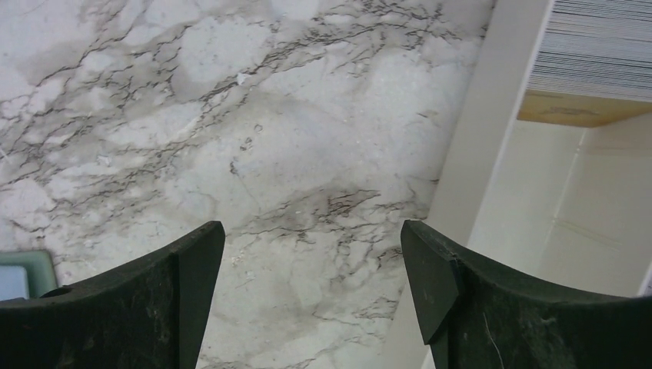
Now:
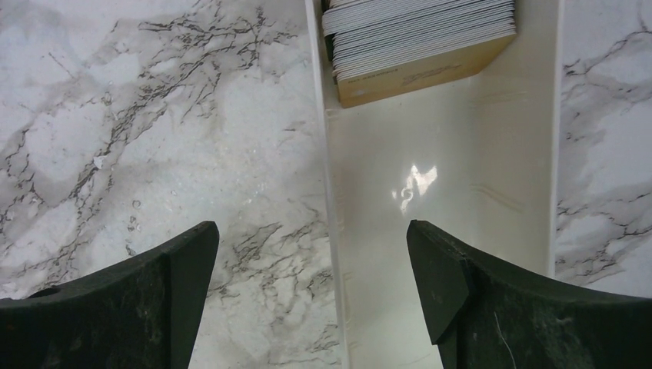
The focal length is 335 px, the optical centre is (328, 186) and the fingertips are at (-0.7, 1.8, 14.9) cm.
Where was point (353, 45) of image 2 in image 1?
[539, 64]
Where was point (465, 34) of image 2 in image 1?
[627, 90]
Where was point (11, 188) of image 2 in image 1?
[150, 72]
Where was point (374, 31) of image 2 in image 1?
[563, 59]
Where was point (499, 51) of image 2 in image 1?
[632, 115]
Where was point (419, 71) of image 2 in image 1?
[567, 106]
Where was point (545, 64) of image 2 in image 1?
out of view
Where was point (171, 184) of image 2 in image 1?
[298, 122]
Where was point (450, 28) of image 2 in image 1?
[619, 80]
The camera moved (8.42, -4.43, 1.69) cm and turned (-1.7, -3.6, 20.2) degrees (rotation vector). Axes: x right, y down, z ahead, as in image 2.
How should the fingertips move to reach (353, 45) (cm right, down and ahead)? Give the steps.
In image 1: (539, 64)
Lens distortion: small
Without the rotation = (539, 64) rotated by (1.7, 3.6, -20.2) degrees = (512, -25)
Disparity in x = 512 - 353 = 159 px
Pixels from centre = 512 - 328 = 184 px
Depth = (focal length * move right - pixels from centre * move ahead) / disparity = (335 * 8.42 - 184 * 1.69) / 159 = (2820.7 - 310.96) / 159 = 2509.74 / 159 = 15.8 cm
Right of the camera = (x - centre x) * depth / focal length = (353 - 328) * 15.8 / 335 = 1.2 cm
Down from the camera = (y - centre y) * depth / focal length = (45 - 186) * 15.8 / 335 = -6.7 cm
Offset = (right, down, depth) - fingertips = (1.2, -6.7, 15.8) - (-0.7, 1.8, 14.9) = (1.9, -8.5, 0.9) cm
Between the fingers? no
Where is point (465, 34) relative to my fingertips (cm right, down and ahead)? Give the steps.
In image 1: (627, 90)
Lens distortion: small
Without the rotation = (627, 90) rotated by (1.7, 3.6, -20.2) degrees = (613, -35)
Disparity in x = 613 - 465 = 148 px
Pixels from centre = 613 - 328 = 285 px
Depth = (focal length * move right - pixels from centre * move ahead) / disparity = (335 * 8.42 - 285 * 1.69) / 148 = (2820.7 - 481.65) / 148 = 2339.05 / 148 = 15.8 cm
Right of the camera = (x - centre x) * depth / focal length = (465 - 328) * 15.8 / 335 = 6.5 cm
Down from the camera = (y - centre y) * depth / focal length = (34 - 186) * 15.8 / 335 = -7.2 cm
Offset = (right, down, depth) - fingertips = (6.5, -7.2, 15.8) - (-0.7, 1.8, 14.9) = (7.2, -9.0, 0.9) cm
Between the fingers? no
